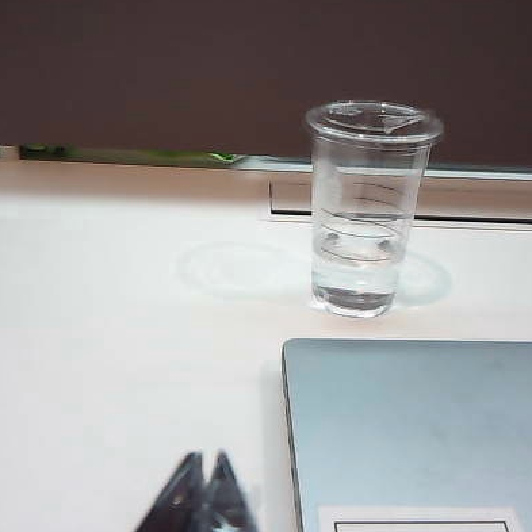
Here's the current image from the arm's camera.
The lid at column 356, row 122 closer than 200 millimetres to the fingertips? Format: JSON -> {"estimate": false}
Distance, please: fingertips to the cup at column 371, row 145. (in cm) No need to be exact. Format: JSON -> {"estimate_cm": 32}
